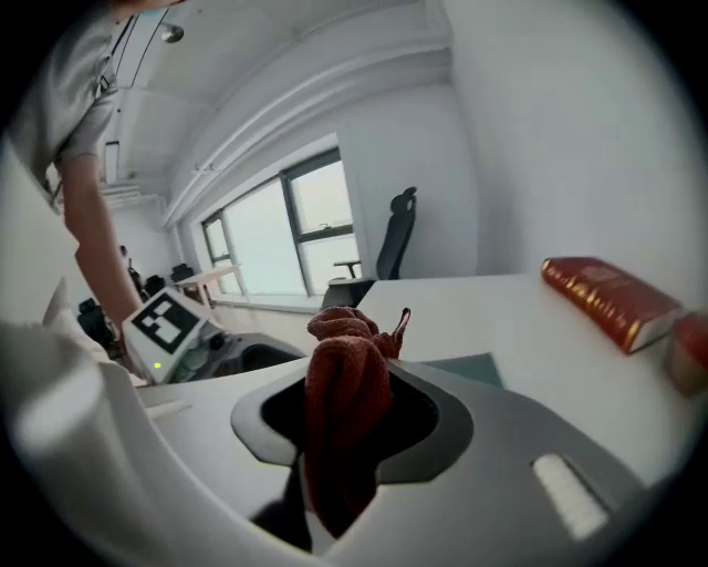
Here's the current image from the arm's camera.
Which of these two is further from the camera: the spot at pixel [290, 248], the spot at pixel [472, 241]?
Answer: spot at pixel [290, 248]
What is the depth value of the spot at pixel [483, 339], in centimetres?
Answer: 19.4
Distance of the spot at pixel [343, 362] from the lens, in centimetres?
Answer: 6.6
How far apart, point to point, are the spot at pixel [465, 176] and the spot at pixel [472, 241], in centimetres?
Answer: 53.4
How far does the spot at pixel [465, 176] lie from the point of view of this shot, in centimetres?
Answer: 105.5
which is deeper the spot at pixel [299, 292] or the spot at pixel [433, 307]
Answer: spot at pixel [299, 292]
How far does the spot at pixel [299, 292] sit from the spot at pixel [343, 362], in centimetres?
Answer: 257.5
